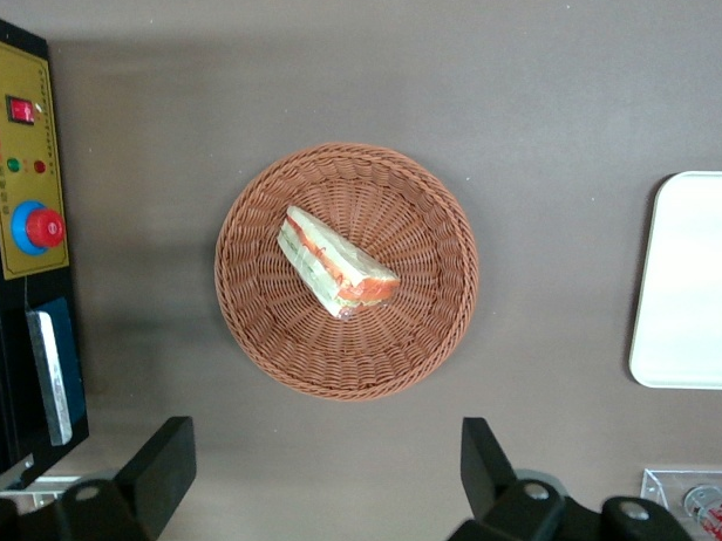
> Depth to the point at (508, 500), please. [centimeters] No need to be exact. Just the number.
10
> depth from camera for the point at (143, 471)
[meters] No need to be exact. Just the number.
0.11
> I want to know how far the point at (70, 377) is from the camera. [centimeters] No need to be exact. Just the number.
54
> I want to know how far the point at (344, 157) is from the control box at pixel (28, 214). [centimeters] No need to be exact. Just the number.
34
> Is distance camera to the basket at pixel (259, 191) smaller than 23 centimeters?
nope
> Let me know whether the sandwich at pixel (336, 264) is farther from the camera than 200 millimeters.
yep
